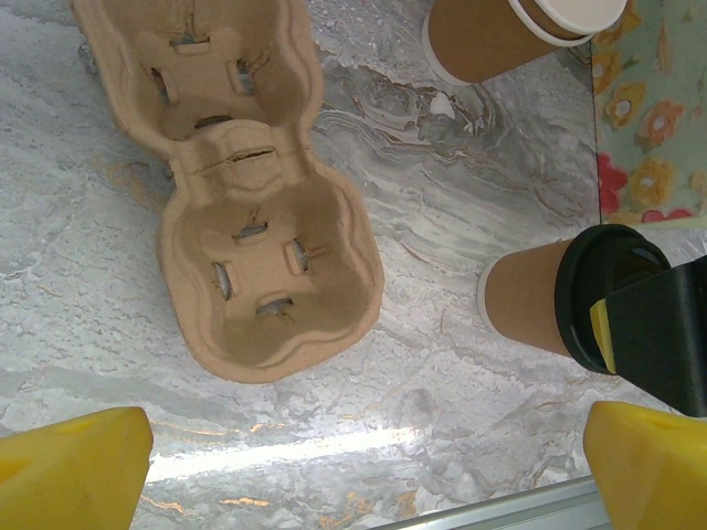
Of the takeout coffee and the cup carrier, which one is farther from the gripper's fingertips?
[1] the cup carrier
[2] the takeout coffee
2

Measured from the lidless cup, is the takeout coffee up or down in the camera frame?
[1] down
[2] up
1

To reach the lidless cup, does the cup carrier need to go left or right, judging by the image?
[1] right
[2] left
1

gripper goes 17 inches forward, fingertips short of the lidless cup?
[1] No
[2] Yes
1

